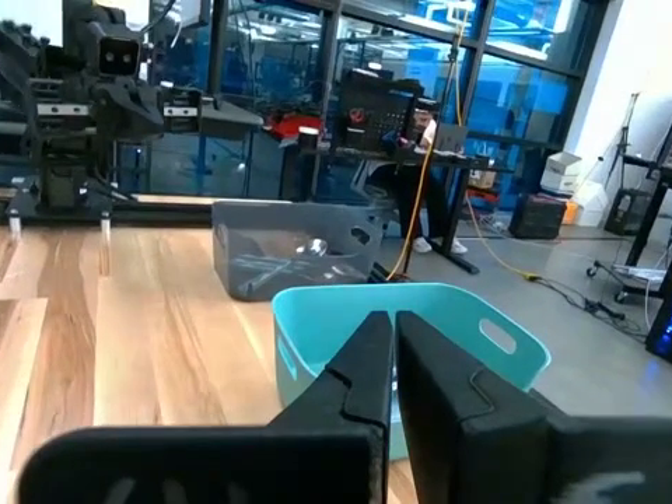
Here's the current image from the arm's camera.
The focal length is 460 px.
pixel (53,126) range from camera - 0.472m
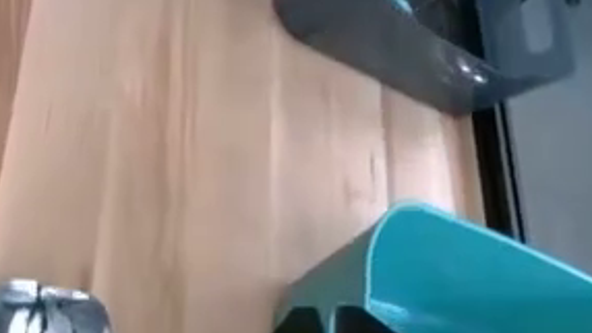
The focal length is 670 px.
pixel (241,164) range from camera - 0.346m
